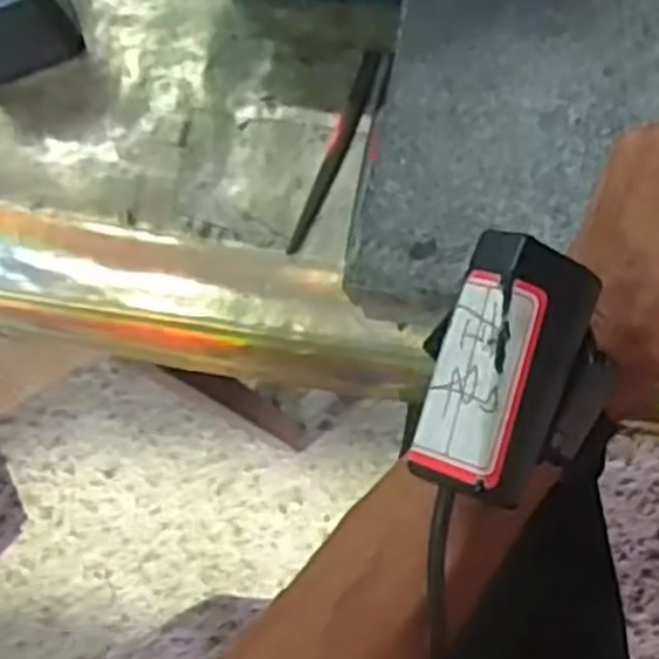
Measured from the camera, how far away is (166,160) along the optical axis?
444 mm

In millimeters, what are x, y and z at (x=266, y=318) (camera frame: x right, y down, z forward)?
(-27, -4, 435)

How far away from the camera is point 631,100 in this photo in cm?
35.9

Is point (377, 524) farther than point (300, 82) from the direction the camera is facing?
No

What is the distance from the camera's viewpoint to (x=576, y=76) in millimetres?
365

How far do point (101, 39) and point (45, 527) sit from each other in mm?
621

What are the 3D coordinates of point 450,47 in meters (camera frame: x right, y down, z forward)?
(0.050, -0.113, 0.378)

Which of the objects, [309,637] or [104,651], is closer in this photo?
[309,637]

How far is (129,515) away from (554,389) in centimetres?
77.2

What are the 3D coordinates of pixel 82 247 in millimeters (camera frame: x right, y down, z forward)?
(-109, -36, 448)

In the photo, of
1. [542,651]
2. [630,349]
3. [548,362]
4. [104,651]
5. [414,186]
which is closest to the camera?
[548,362]

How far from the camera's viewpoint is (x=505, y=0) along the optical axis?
0.380 metres

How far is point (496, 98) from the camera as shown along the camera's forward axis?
0.369 meters

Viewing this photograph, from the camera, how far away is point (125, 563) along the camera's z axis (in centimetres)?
94.3

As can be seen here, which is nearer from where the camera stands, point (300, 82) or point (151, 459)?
point (300, 82)

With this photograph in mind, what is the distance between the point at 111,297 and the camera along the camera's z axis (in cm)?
45.0

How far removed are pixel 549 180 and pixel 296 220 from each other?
0.123 metres

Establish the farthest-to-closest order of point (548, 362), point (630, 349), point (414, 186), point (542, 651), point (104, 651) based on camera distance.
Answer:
point (104, 651)
point (542, 651)
point (414, 186)
point (630, 349)
point (548, 362)

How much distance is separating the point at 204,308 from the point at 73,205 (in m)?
0.073

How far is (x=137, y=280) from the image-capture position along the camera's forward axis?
44.4cm

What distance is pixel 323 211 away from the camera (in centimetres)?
43.2

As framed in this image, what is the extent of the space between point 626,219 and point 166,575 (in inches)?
29.94

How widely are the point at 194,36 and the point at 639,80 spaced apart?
21.2 cm
